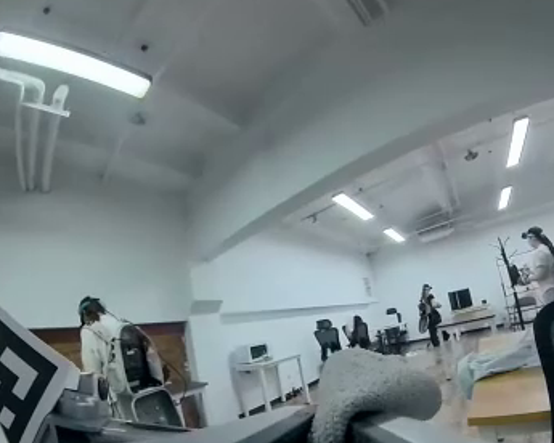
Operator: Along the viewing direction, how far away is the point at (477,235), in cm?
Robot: 432
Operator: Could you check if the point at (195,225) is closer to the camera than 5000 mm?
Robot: yep
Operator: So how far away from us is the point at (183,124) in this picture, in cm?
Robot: 261
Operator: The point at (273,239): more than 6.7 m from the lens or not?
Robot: nope
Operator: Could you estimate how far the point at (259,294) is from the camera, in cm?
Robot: 363
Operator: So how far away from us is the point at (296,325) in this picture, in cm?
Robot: 388
